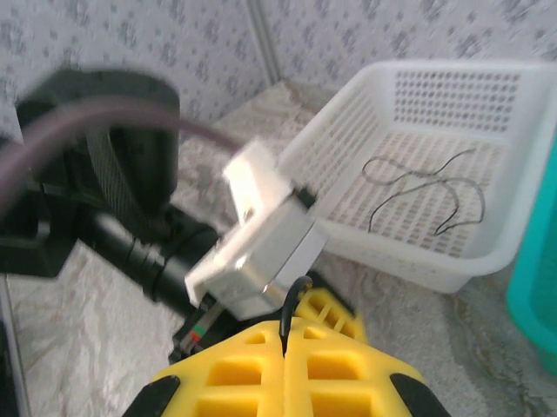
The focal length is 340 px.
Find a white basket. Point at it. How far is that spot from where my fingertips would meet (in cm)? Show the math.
Where the fingertips would meet: at (283, 337), depth: about 9.3 cm
White basket: at (414, 113), depth: about 54.4 cm
Ahead = object depth - fingertip depth = 54.4 - 9.3 = 45.1 cm
Right of the fingertips: about 21.6 cm
Down from the fingertips: about -18.9 cm
Distance = sqrt(ahead^2 + right^2 + down^2) = sqrt(45.1^2 + 21.6^2 + (-18.9)^2) = 53.5 cm
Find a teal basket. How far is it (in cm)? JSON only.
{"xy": [533, 288], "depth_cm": 23.5}
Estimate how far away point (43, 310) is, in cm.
49.6
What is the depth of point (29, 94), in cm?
15.1
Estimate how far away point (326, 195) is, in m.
0.483
